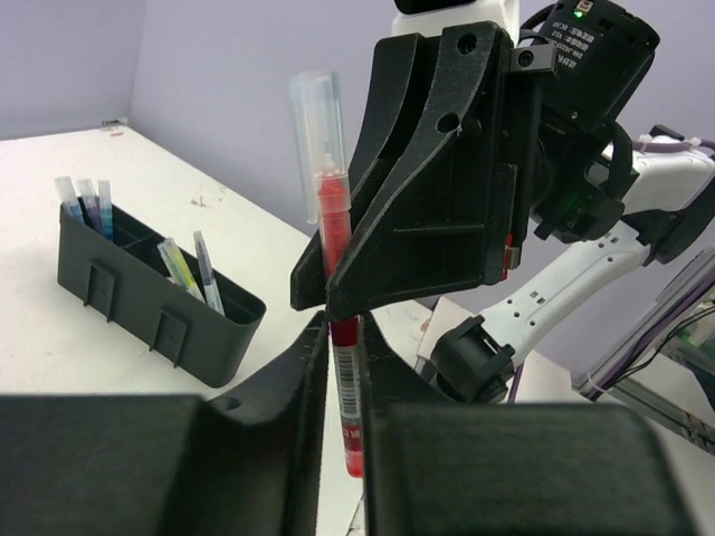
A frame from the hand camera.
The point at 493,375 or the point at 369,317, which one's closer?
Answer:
The point at 369,317
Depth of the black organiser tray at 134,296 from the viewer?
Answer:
446 mm
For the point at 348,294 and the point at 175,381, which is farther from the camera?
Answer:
The point at 175,381
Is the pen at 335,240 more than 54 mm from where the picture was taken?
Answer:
Yep
